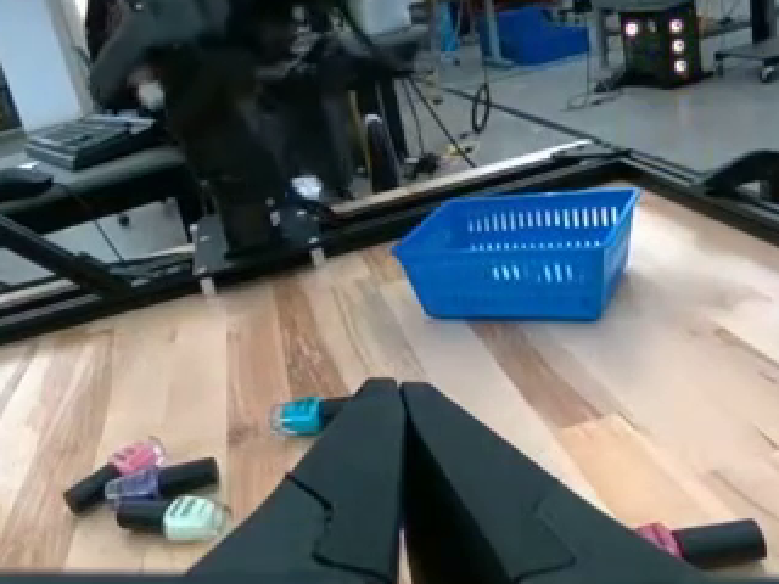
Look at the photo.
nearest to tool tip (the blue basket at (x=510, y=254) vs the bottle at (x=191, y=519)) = The bottle
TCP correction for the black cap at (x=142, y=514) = 11 cm to the left, then 21 cm down
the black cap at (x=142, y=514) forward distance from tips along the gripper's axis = 25 cm
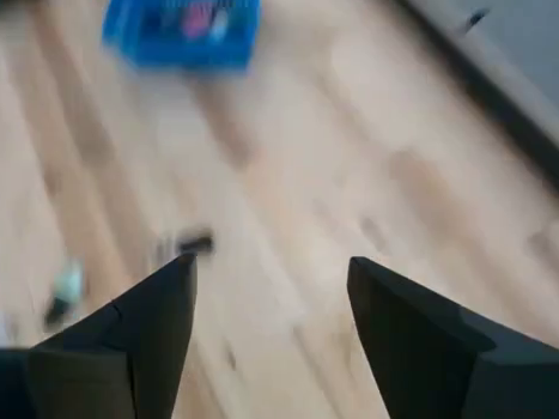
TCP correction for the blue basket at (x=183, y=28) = 7 cm to the left, then 9 cm up
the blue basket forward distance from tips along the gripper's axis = 34 cm
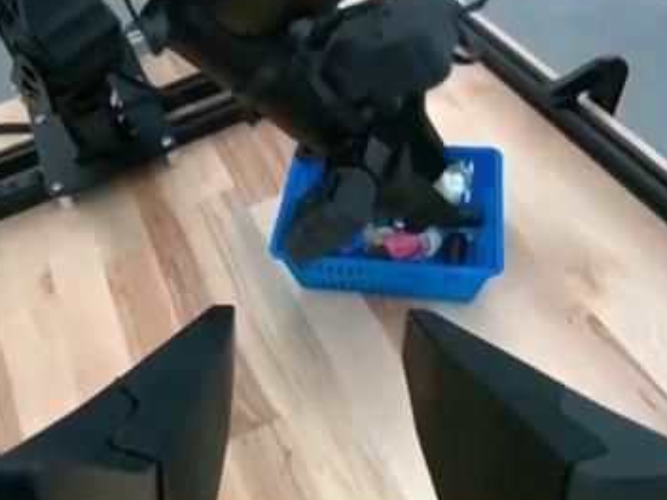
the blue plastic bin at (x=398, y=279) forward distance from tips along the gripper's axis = 29 cm
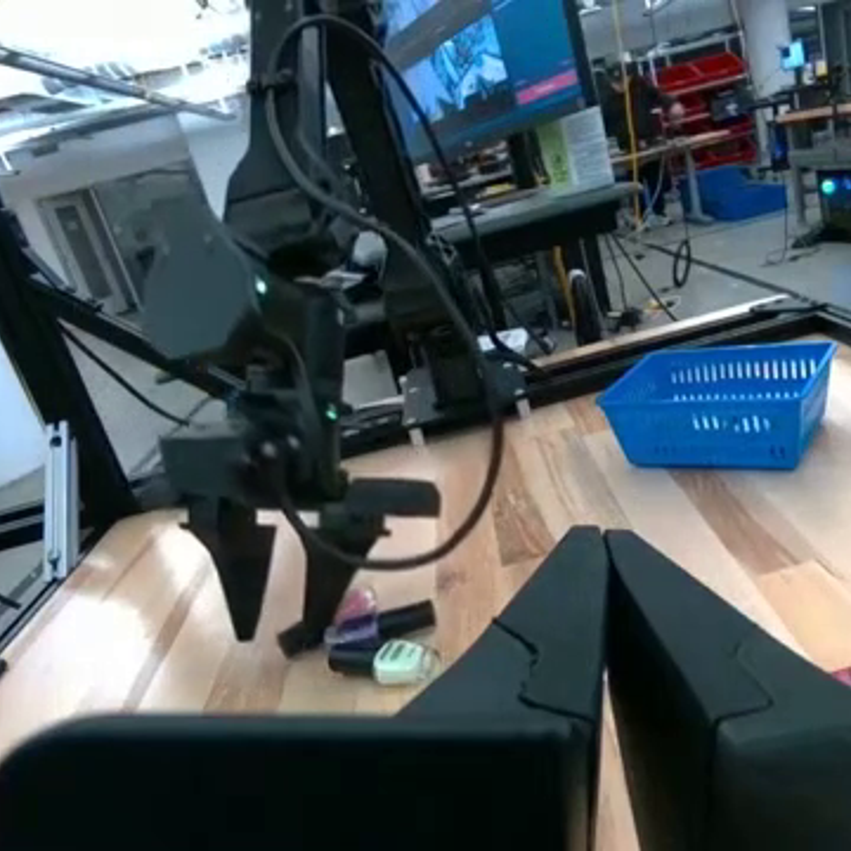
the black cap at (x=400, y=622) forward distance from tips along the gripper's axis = 28 cm
